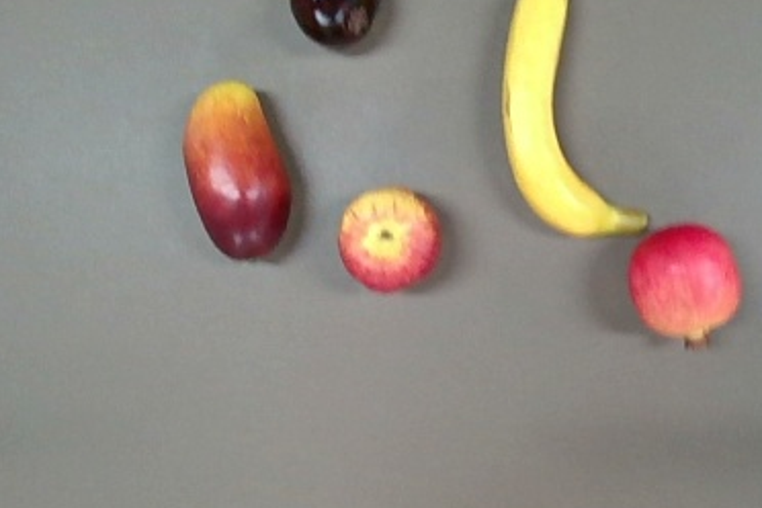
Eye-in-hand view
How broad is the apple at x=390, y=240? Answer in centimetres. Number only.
6.8
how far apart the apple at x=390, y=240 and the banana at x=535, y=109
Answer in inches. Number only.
5.2
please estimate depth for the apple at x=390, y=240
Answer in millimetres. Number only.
529
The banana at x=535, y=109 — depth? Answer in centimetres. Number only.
53.7
